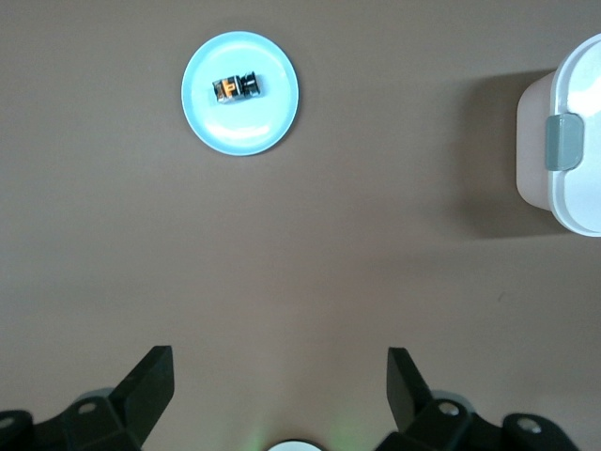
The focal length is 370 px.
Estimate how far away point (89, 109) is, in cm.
60.0
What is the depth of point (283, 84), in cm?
57.0
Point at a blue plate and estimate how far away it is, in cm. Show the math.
Pixel: (238, 127)
Endpoints: (239, 31), (239, 155)
Size in pixels = 155 - 31 = 124 px
True size ≈ 18.6 cm
Distance = focal length · true size / size in pixels = 370 · 18.6 / 124 = 55.5 cm
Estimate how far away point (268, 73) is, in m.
0.569
